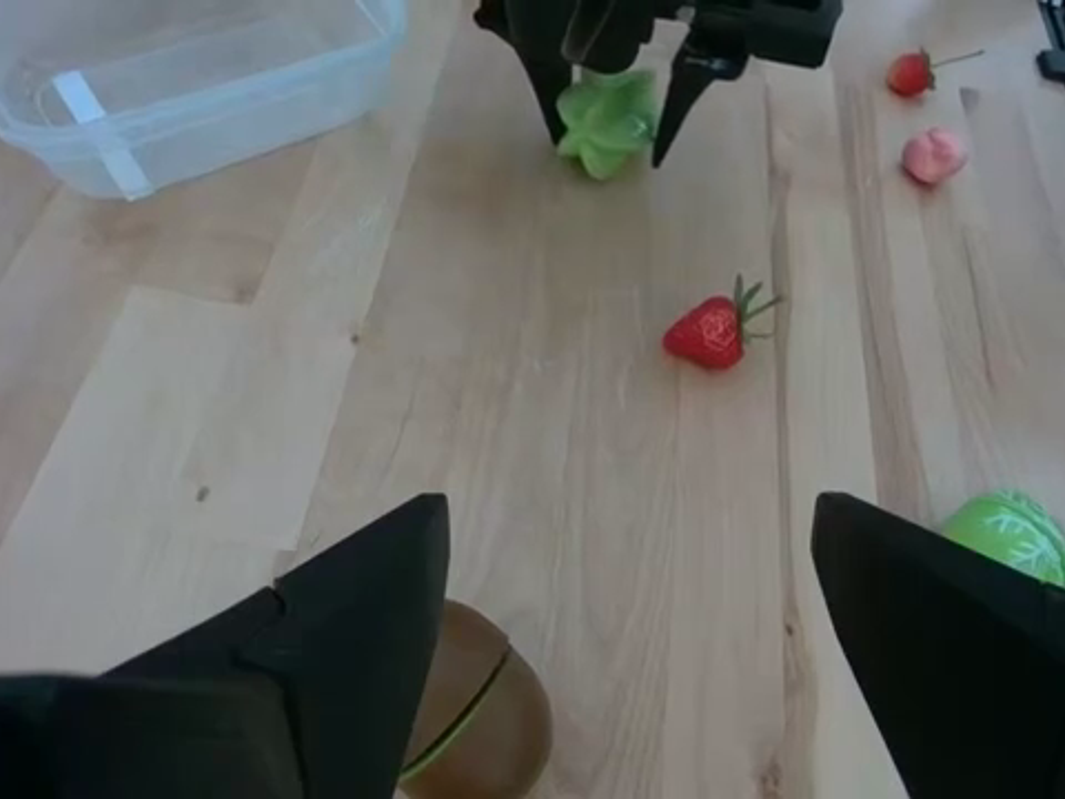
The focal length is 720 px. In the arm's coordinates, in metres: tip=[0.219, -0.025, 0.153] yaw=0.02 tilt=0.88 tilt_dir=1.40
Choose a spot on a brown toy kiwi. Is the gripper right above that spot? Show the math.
Brown toy kiwi: at (482, 733)
Where the gripper would land: (518, 670)
Offset right in the image ≈ -0.010 m
Offset up in the image ≈ -0.018 m
Image right, in the arm's axes = (cos(yaw), sin(yaw)) = (cos(0.02), sin(0.02)) = (1.000, 0.020)
Image up, in the arm's axes = (-sin(yaw), cos(yaw)) = (-0.020, 1.000)
Move = offset right · image right + offset up · image up = -0.010 · (1.000, 0.020) + (-0.018) · (-0.020, 1.000) = (-0.010, -0.018) m
Goal = tip + move = (0.219, -0.025) + (-0.010, -0.018) = (0.209, -0.043) m
Length of the move = √((-0.010)² + (-0.018)²) = 0.021 m
Lined up (within 0.02 m)? 0.021 ≥ 0.02, so no
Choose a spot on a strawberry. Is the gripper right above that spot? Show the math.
Strawberry: at (708, 336)
Where the gripper would land: (518, 670)
Offset right in the image ≈ 0.080 m
Offset up in the image ≈ 0.141 m
Image right, in the arm's axes = (cos(yaw), sin(yaw)) = (cos(0.02), sin(0.02)) = (1.000, 0.020)
Image up, in the arm's axes = (-sin(yaw), cos(yaw)) = (-0.020, 1.000)
Move = offset right · image right + offset up · image up = 0.080 · (1.000, 0.020) + 0.141 · (-0.020, 1.000) = (0.077, 0.143) m
Goal = tip + move = (0.219, -0.025) + (0.077, 0.143) = (0.296, 0.118) m
Length of the move = √(0.077² + 0.143²) = 0.162 m
Lined up (within 0.02 m)? 0.162 ≥ 0.02, so no
